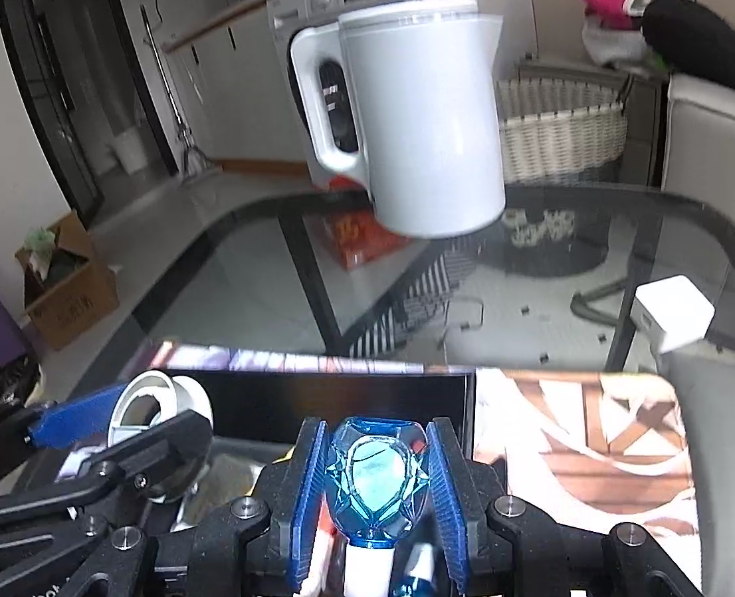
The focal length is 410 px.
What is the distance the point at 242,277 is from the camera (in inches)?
16.29

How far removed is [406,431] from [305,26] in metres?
1.373

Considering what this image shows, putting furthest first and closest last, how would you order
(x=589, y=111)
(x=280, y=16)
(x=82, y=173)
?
(x=82, y=173) → (x=280, y=16) → (x=589, y=111)

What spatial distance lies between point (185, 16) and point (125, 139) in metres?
1.394

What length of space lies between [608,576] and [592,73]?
1169 millimetres

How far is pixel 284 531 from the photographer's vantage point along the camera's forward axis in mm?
71

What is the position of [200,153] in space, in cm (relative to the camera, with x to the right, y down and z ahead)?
(-101.6, -89.6, 223.6)

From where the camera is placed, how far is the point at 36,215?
1.225m

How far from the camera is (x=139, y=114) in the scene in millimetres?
2939

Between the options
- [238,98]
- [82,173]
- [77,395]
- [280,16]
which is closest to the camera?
[77,395]

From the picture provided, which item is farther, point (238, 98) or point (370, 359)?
point (238, 98)

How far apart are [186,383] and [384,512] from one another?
10.2 centimetres

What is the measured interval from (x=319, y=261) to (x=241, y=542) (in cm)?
34.6

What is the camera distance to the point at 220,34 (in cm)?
151.8

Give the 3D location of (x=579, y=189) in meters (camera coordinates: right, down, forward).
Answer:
(0.244, -0.130, 0.415)

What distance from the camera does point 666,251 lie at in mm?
309

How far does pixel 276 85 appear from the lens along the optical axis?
1.535 metres

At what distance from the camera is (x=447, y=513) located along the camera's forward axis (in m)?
0.081

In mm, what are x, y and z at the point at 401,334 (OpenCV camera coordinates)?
(25, 26, 297)

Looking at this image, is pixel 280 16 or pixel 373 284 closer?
pixel 373 284

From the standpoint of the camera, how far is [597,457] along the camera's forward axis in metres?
0.184

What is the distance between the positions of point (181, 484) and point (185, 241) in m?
1.670

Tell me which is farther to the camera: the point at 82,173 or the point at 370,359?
the point at 82,173
